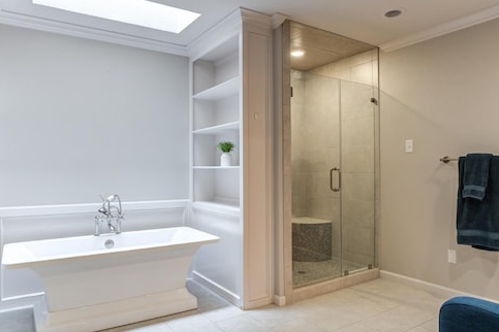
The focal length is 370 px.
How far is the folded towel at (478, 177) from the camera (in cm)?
293.6
